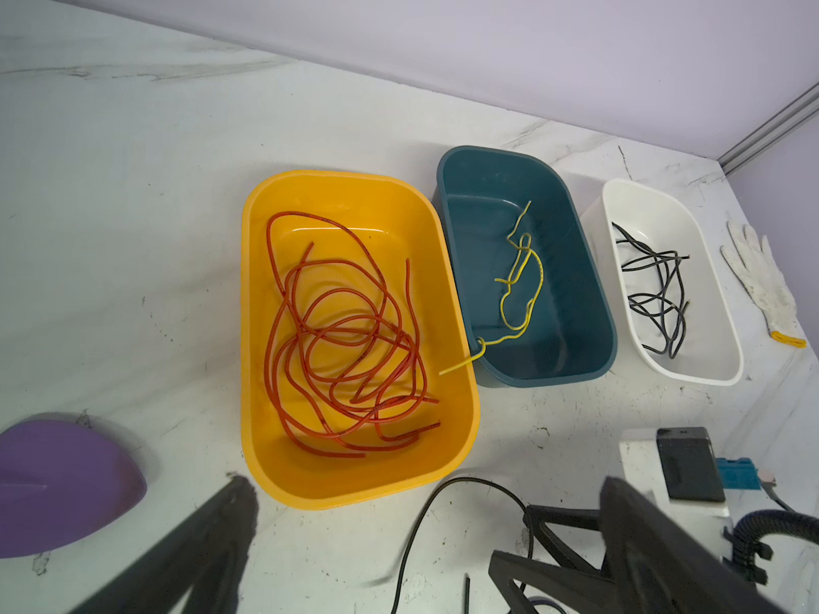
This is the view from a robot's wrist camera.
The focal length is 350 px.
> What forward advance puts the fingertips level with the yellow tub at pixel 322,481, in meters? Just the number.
0.103
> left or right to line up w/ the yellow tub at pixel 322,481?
left
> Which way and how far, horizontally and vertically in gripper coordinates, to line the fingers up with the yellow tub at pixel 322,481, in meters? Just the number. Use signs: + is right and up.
(-0.075, -0.125)
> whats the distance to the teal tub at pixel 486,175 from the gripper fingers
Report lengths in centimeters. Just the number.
38.6
